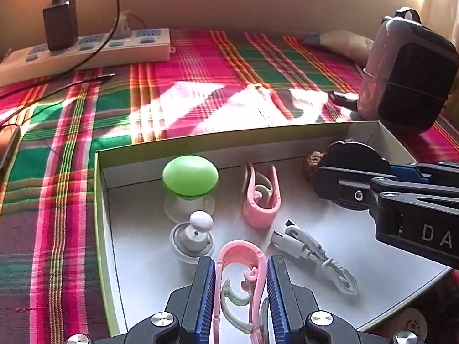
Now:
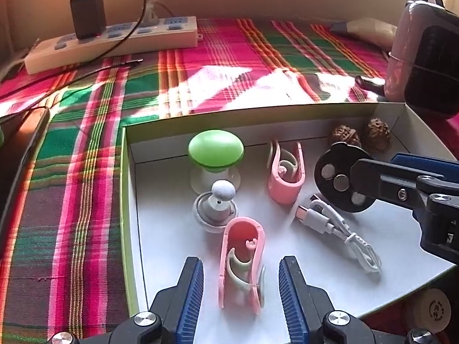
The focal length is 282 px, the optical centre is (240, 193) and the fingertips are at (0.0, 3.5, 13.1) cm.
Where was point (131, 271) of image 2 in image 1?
[110, 302]
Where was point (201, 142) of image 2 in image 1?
[176, 169]
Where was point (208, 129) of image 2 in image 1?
[182, 155]
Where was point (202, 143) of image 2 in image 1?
[177, 171]
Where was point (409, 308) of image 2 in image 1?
[386, 330]
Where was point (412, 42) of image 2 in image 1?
[388, 59]
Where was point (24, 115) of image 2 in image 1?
out of view
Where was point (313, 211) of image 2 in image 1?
[288, 237]
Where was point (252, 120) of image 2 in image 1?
[226, 143]
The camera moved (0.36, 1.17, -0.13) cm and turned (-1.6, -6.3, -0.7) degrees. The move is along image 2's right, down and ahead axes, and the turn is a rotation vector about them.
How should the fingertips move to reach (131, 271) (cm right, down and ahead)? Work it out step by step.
In image 1: (110, 302)
Lens distortion: too large to triangulate
Depth by eye ≈ 11.5 cm
Right of the camera ≈ -4.8 cm
Down from the camera ≈ 3.5 cm
From the fingertips = (right, down, depth) - fingertips = (-4.8, 3.5, 11.5) - (0.0, 3.5, 13.1) = (-4.8, 0.0, -1.6) cm
Between the fingers? maybe
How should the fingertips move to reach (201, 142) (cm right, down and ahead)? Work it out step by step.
In image 1: (176, 169)
Lens distortion: small
With the camera's turn undone = (176, 169) rotated by (1.6, 6.3, 0.7) degrees = (208, 161)
Disparity in y = 161 - 142 = 19 px
Pixels from centre = 161 - 193 = -32 px
Depth = (focal length * move down - pixels from centre * move ahead) / disparity = (282 * 1.17 - (-32) * (-0.13)) / 19 = (329.94 - 4.16) / 19 = 325.78 / 19 = 17.1 cm
Right of the camera = (x - centre x) * depth / focal length = (201 - 240) * 17.1 / 282 = -2.4 cm
Down from the camera = (y - centre y) * depth / focal length = (142 - 193) * 17.1 / 282 = -3.1 cm
From the fingertips = (right, down, depth) - fingertips = (-2.4, -3.1, 17.1) - (0.0, 3.5, 13.1) = (-2.4, -6.6, 4.0) cm
Between the fingers? no
